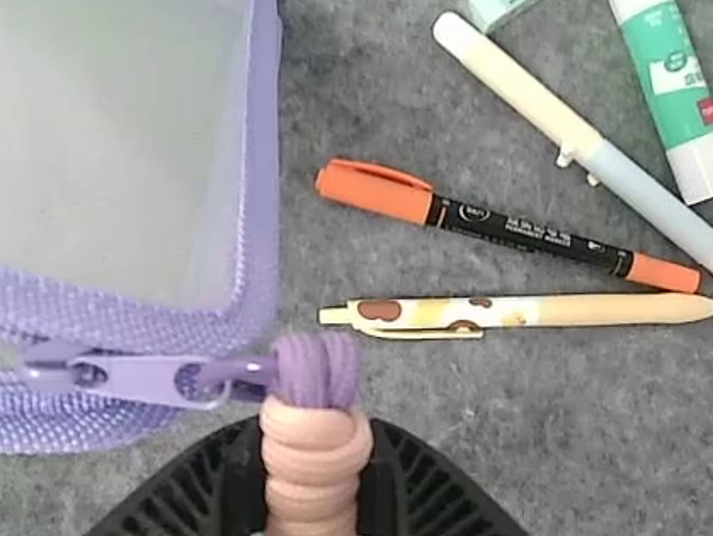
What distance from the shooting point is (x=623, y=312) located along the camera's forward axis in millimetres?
274

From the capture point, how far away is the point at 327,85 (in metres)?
0.293

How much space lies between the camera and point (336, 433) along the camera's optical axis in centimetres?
11.9

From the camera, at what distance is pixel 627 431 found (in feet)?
0.912

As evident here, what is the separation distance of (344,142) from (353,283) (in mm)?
53

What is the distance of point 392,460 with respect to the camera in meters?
0.119

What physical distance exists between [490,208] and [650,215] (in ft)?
0.187

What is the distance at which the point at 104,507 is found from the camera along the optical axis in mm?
277

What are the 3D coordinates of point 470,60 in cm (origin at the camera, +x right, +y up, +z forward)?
(4.2, 7.5, 28.4)

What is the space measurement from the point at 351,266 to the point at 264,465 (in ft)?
0.550

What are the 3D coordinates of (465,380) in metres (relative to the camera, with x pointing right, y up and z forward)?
(0.040, -0.042, 0.280)

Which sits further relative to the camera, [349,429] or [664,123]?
[664,123]

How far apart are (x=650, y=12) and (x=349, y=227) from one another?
0.424 feet

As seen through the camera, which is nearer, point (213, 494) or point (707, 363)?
point (213, 494)

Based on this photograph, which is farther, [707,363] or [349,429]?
[707,363]

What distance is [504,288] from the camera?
0.931ft

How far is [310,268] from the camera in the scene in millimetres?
285

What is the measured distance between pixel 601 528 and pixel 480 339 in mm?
82

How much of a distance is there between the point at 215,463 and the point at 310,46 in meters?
0.207

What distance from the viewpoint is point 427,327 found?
0.908 feet

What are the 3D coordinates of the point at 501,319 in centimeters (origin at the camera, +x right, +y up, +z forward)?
(5.2, -1.8, 27.6)
